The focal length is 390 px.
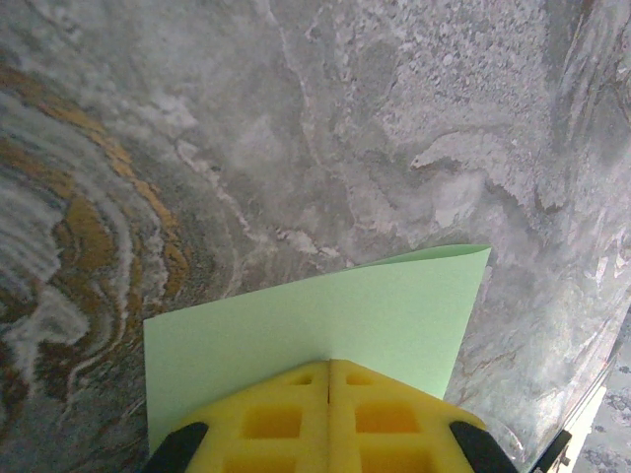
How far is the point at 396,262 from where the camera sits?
98mm

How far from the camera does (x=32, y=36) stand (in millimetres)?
40

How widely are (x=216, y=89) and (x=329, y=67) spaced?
0.02 metres

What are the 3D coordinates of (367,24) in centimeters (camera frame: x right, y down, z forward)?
(0.8, -3.8, 6.8)

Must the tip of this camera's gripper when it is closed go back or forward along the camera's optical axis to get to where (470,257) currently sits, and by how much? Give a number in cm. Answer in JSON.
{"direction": "forward", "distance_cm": 3.2}

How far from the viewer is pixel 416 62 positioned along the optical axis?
80 mm

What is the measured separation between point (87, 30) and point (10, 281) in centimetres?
3.1

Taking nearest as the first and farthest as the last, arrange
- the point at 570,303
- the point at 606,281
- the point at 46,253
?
1. the point at 46,253
2. the point at 570,303
3. the point at 606,281

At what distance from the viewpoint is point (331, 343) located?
9.0cm

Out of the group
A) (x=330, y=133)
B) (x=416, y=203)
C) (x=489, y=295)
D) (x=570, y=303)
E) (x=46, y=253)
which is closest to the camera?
(x=46, y=253)

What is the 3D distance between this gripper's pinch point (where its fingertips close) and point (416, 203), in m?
0.05

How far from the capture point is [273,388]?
7.5 cm

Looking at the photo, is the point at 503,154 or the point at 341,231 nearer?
the point at 341,231

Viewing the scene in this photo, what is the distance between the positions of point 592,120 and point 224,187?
171mm

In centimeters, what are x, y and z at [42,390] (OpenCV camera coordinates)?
(-3.8, 2.1, 5.2)

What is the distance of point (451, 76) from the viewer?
89 millimetres

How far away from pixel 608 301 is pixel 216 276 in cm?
39.6

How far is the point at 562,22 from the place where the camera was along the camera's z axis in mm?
117

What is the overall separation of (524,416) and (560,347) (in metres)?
0.05

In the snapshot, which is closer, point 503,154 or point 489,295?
point 503,154

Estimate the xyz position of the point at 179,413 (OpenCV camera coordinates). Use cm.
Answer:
(-2.5, 3.1, 6.8)

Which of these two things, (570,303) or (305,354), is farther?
(570,303)

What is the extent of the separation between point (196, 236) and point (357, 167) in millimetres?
35

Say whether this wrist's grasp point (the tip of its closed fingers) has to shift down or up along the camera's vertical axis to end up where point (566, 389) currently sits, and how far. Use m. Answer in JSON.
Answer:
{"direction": "down", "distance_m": 0.104}

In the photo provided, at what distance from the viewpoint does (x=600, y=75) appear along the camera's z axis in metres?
0.15

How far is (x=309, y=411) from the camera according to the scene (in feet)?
0.22

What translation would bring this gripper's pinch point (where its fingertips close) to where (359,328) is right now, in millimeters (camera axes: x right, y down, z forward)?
(8, -12, 3)
